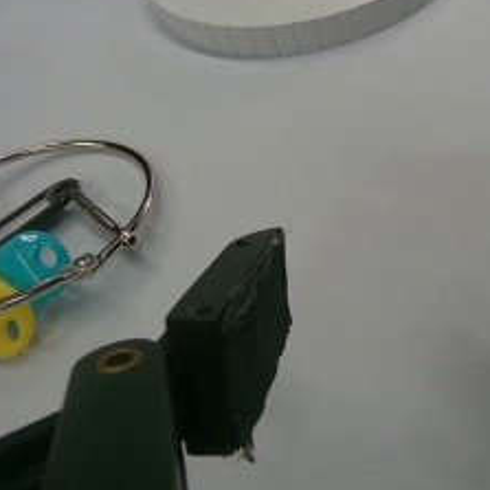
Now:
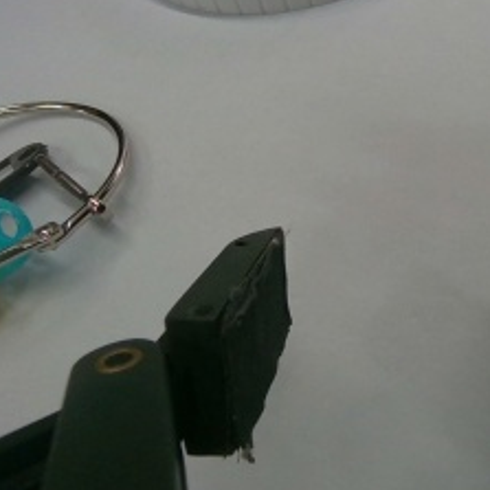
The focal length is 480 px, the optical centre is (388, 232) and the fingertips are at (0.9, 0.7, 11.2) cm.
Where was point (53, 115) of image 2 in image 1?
[85, 152]
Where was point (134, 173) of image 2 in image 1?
[161, 206]
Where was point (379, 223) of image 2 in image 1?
[384, 243]
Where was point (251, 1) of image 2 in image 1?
[268, 44]
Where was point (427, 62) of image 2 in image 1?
[434, 96]
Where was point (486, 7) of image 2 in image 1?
out of view
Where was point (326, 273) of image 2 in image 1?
[335, 292]
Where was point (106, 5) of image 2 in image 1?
[132, 48]
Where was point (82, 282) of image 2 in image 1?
[113, 309]
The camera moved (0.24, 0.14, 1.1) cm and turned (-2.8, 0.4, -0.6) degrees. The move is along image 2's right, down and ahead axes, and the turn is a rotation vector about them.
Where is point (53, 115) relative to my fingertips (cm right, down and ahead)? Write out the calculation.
Match in image 1: (85, 152)
Lens distortion: small
Corrected for the turn = (85, 152) rotated by (2.8, -0.4, 0.6) degrees = (78, 124)
Disparity in x = 78 − 53 = 25 px
Pixels from centre = 78 − 388 = -310 px
Depth = (focal length × move right − pixels from centre × move ahead) ÷ disparity = (480 × 0.24 − (-310) × 1.1) ÷ 25 = (115.2 − (-341)) ÷ 25 = 456.2 ÷ 25 = 18.2 cm
Right of the camera = (x − centre x) × depth ÷ focal length = (53 − 388) × 18.2 ÷ 480 = -12.7 cm
Down from the camera = (y − centre y) × depth ÷ focal length = (115 − 232) × 18.2 ÷ 480 = -4.4 cm
From the fingertips = (right, down, depth) − fingertips = (-12.7, -4.4, 18.2) − (0.9, 0.7, 11.2) = (-13.6, -5.1, 7.0) cm
If I closed now, would that point be between the fingertips? no
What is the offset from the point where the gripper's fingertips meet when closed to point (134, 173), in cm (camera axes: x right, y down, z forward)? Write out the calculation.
Match in image 1: (161, 206)
Lens distortion: small
Corrected for the turn = (161, 206) rotated by (2.8, -0.4, 0.6) degrees = (156, 180)
Disparity in x = 156 − 134 = 22 px
Pixels from centre = 156 − 388 = -232 px
Depth = (focal length × move right − pixels from centre × move ahead) ÷ disparity = (480 × 0.24 − (-232) × 1.1) ÷ 22 = (115.2 − (-255.2)) ÷ 22 = 370.4 ÷ 22 = 16.8 cm
Right of the camera = (x − centre x) × depth ÷ focal length = (134 − 388) × 16.8 ÷ 480 = -8.9 cm
Down from the camera = (y − centre y) × depth ÷ focal length = (173 − 232) × 16.8 ÷ 480 = -2.1 cm
From the fingertips = (right, down, depth) − fingertips = (-8.9, -2.1, 16.8) − (0.9, 0.7, 11.2) = (-9.8, -2.8, 5.6) cm
If I closed now, would that point be between the fingertips? no
